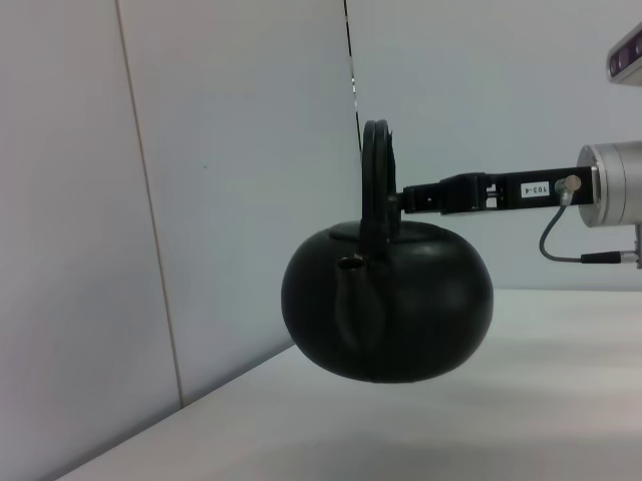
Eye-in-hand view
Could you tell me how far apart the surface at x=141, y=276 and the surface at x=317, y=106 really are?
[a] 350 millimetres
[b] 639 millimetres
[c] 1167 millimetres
a
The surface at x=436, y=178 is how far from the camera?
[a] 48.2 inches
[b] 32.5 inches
b
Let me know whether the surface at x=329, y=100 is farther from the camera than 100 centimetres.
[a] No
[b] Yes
a
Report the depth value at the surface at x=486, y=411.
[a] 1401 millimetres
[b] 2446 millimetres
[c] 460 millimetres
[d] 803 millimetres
c
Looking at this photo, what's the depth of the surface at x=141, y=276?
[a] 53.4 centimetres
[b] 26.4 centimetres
a
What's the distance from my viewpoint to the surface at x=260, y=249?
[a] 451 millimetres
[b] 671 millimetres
b
